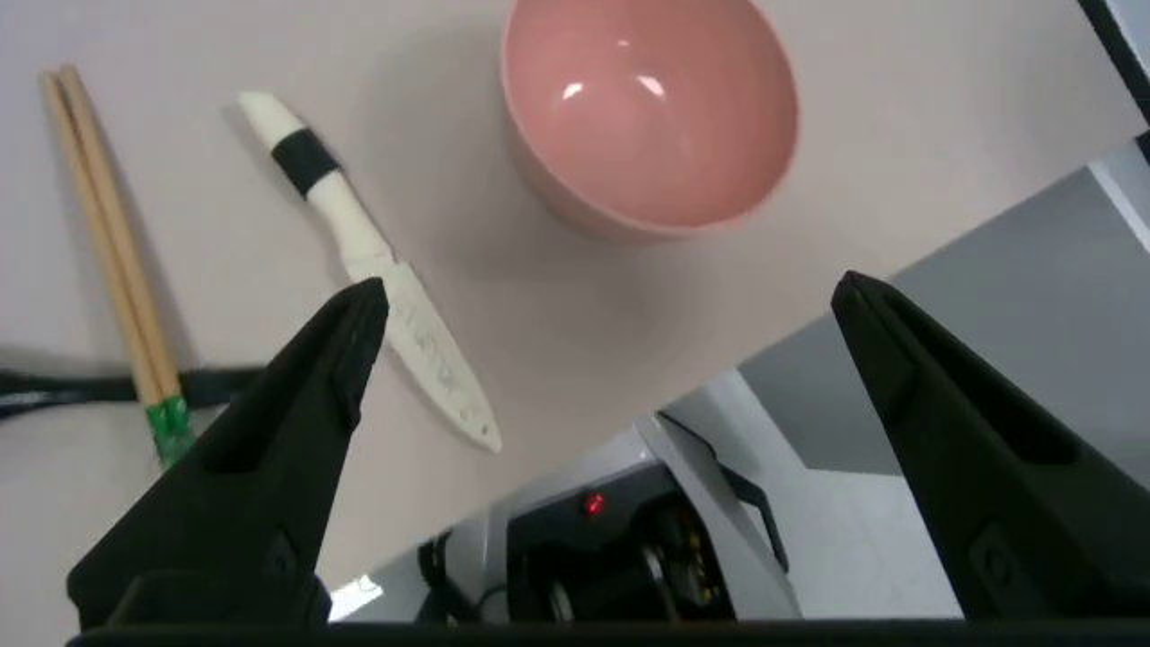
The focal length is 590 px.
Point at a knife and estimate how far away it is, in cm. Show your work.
Location: (421, 340)
Endpoints: (265, 92), (492, 452)
Span in pixels = sqrt((492 - 265)^2 + (452 - 92)^2) = 426 px
Physical span: about 21.1 cm
Distance = focal length * physical span / span in pixels = 590 * 21.1 / 426 = 29.2 cm
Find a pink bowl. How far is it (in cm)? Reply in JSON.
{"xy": [653, 101], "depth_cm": 34.5}
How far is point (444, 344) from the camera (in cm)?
29.2
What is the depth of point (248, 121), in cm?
28.8
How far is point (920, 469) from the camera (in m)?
0.100
